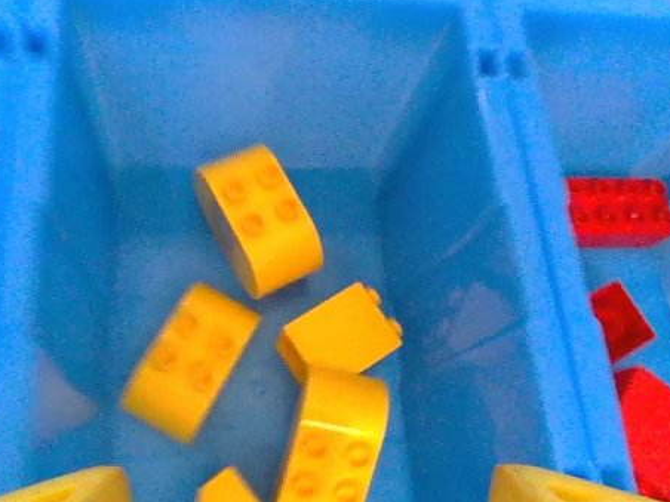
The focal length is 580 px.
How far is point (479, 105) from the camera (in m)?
0.188
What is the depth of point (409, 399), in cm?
25.1
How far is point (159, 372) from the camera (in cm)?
22.8
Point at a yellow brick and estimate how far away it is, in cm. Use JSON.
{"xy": [258, 218], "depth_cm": 23.5}
